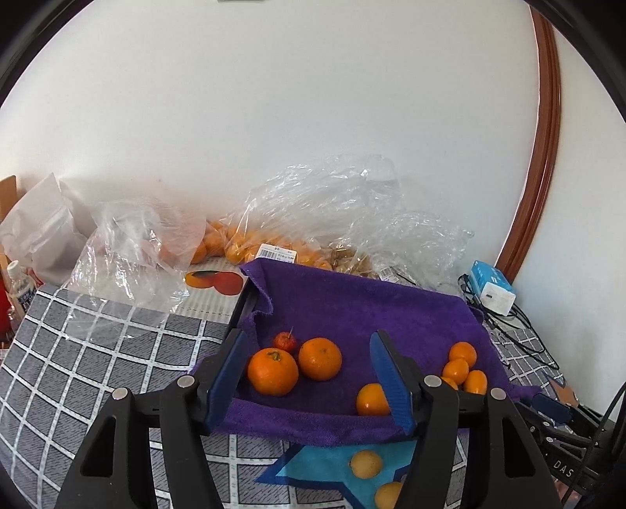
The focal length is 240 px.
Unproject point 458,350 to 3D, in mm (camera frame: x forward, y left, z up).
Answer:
(249, -186, -98)

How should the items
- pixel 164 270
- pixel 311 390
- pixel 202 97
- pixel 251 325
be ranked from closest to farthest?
pixel 311 390
pixel 251 325
pixel 164 270
pixel 202 97

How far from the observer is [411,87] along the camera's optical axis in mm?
325

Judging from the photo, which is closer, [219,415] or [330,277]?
[219,415]

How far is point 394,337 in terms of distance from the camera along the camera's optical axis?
284mm

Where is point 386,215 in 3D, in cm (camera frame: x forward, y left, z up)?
(41.0, -13.8, 10.2)

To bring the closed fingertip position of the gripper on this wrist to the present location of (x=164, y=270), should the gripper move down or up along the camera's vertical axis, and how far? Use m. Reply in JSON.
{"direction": "up", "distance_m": 0.037}

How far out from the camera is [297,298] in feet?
1.003

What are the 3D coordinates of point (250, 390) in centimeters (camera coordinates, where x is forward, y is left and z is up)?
(18.1, 4.9, -10.0)

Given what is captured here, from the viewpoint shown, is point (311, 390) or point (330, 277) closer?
point (311, 390)

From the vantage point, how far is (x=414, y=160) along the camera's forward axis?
0.402 meters

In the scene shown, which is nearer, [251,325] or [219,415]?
[219,415]

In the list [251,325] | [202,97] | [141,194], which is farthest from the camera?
[141,194]

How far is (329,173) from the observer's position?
32.5 centimetres

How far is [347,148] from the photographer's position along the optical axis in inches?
15.10

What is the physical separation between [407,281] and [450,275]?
15.0 cm

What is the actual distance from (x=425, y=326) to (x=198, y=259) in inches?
13.78

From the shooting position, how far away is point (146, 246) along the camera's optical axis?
252 millimetres

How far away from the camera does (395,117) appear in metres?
0.358

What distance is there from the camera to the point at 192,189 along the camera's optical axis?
386mm

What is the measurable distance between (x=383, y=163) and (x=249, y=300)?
1.115 ft

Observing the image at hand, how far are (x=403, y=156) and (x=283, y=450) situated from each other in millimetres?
480

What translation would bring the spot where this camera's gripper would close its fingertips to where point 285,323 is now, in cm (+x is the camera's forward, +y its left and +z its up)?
(13.7, 2.8, -2.3)

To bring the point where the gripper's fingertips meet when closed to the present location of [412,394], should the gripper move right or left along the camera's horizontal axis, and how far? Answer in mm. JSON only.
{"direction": "right", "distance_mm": 34}

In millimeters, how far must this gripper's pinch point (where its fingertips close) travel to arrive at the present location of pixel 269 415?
70

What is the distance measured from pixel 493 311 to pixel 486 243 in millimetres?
211

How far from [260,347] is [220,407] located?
6.15 inches
